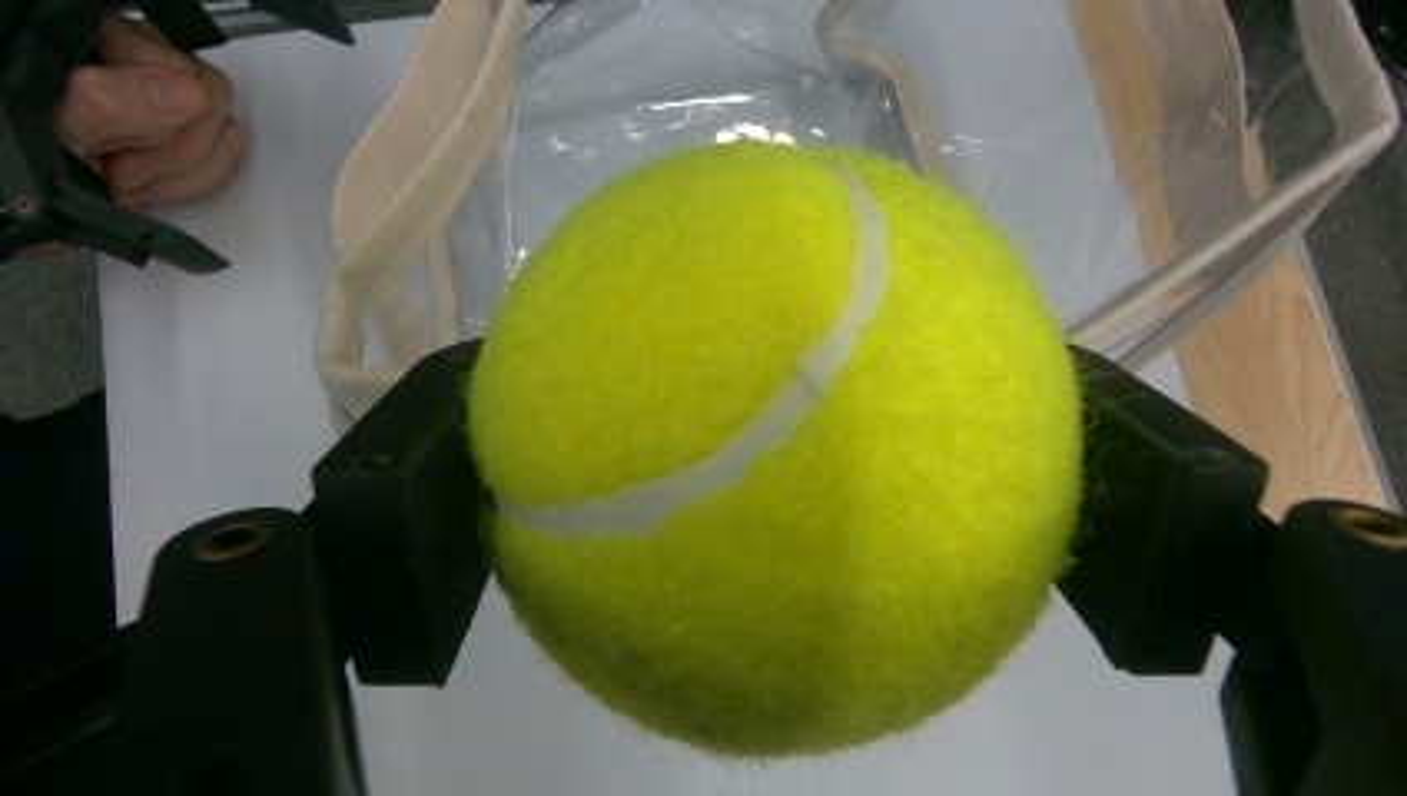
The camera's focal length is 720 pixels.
Verify: width of the tennis ball at (774, 399) > 10 centimeters? Format: JSON
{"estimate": false}

Let me know the depth of the tennis ball at (774, 399). (Unit: cm) Format: JSON
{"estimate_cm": 6.3}

